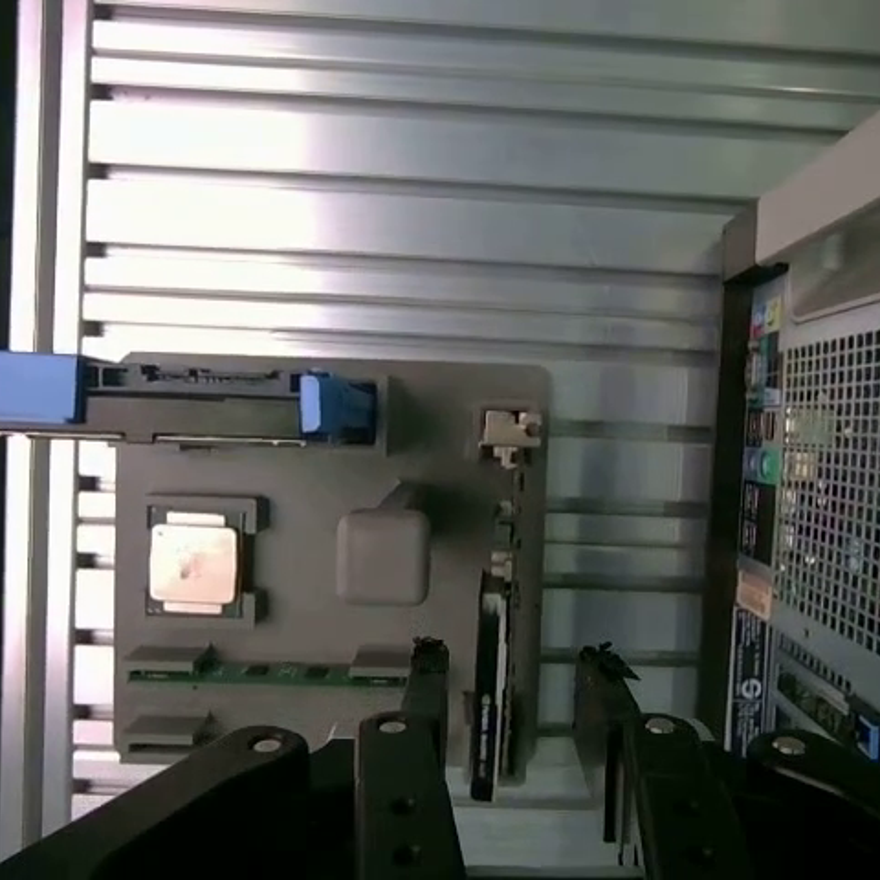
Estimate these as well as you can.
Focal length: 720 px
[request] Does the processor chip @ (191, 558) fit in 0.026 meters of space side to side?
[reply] no
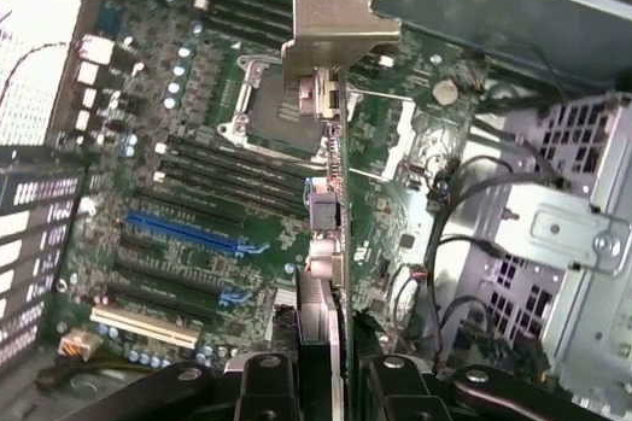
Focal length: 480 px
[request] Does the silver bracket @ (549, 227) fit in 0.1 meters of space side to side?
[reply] yes
